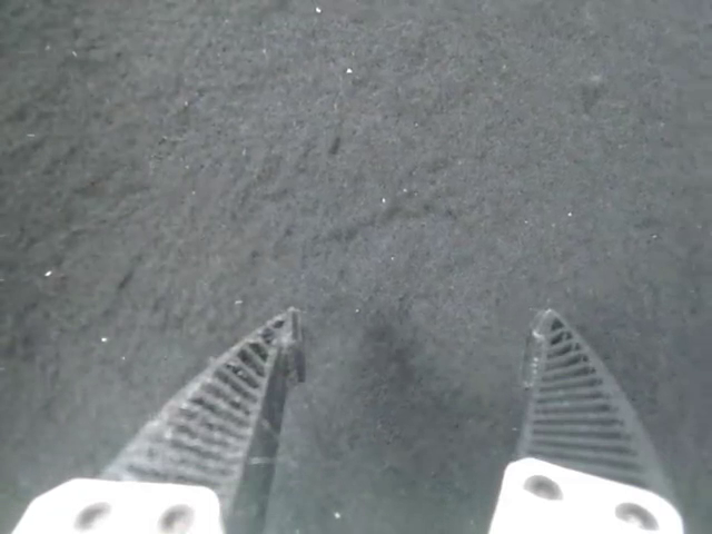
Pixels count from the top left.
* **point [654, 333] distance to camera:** 153mm
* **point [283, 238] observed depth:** 159mm
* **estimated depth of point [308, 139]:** 164mm
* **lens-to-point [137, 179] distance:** 162mm
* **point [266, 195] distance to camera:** 161mm
